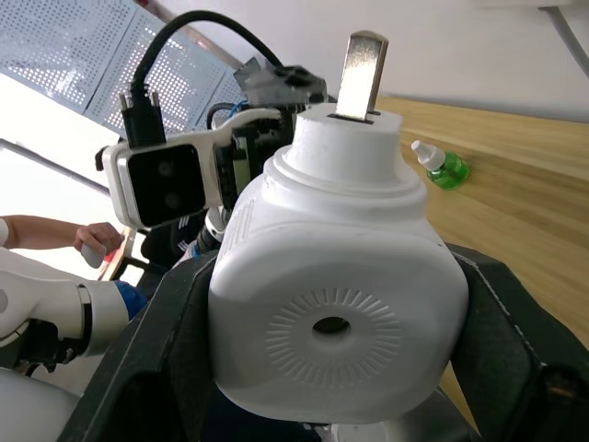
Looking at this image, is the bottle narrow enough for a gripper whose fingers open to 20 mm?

No.

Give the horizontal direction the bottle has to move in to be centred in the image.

left

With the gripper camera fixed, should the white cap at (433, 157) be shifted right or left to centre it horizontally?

left

